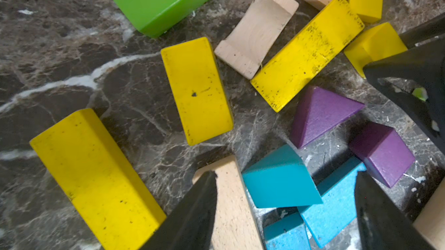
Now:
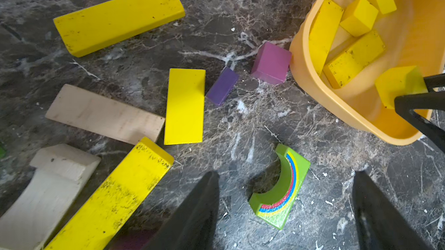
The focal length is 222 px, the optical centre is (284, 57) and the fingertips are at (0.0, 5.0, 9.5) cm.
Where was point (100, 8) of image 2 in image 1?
out of view
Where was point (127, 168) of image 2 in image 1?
[328, 18]
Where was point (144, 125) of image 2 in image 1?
out of view
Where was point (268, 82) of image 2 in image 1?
out of view
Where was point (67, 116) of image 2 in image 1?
out of view
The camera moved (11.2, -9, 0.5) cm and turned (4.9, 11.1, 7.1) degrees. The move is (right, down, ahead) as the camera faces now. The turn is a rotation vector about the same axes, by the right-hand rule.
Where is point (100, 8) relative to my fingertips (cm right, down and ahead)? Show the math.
Match in image 1: out of view, so can't triangulate
Depth ≈ 18.3 cm
Right of the camera ≈ -15.3 cm
Down from the camera ≈ -3.8 cm
From the fingertips = (right, down, depth) - fingertips = (-15.3, -3.8, 18.3) - (0.0, 5.0, 9.5) = (-15.3, -8.8, 8.8) cm
Between the fingers? no
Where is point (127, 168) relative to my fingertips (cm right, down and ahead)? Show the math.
Match in image 1: (328, 18)
Lens distortion: small
With the camera's turn undone = (328, 18) rotated by (-4.9, -11.1, -7.1) degrees = (280, 35)
Parallax in x = 280 - 127 = 153 px
Pixels from centre = 280 - 284 = -4 px
Depth = (focal length × move right - pixels from centre × move ahead) / parallax = (222 × 11.2 - (-4) × 0.5) / 153 = (2486.4 - (-2)) / 153 = 2488.4 / 153 = 16.3 cm
Right of the camera ≈ -11.6 cm
Down from the camera ≈ 7.6 cm
From the fingertips = (right, down, depth) - fingertips = (-11.6, 7.6, 16.3) - (0.0, 5.0, 9.5) = (-11.6, 2.6, 6.8) cm
Between the fingers? no
